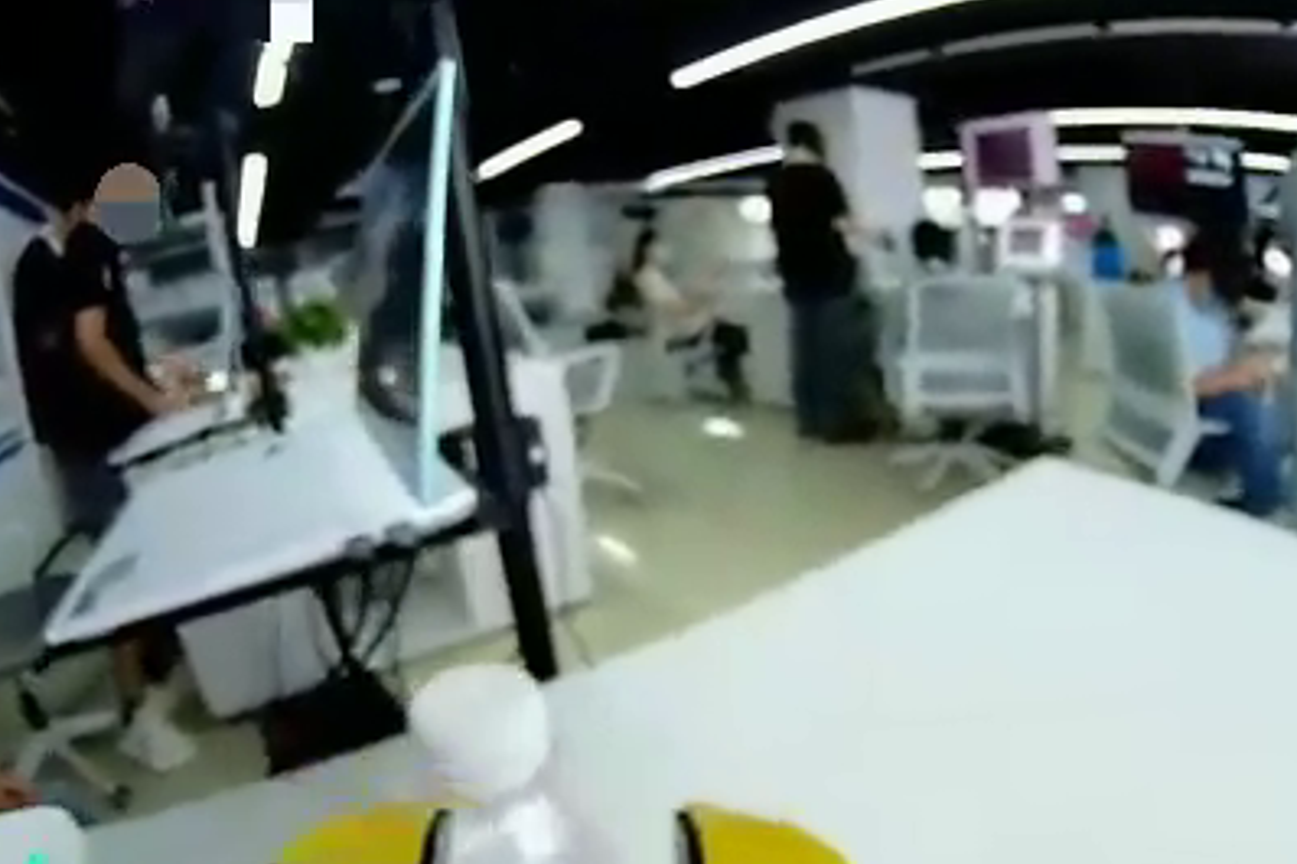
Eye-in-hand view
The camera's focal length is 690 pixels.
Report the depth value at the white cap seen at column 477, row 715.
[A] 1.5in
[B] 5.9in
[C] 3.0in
B
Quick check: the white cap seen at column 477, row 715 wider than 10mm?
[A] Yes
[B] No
A
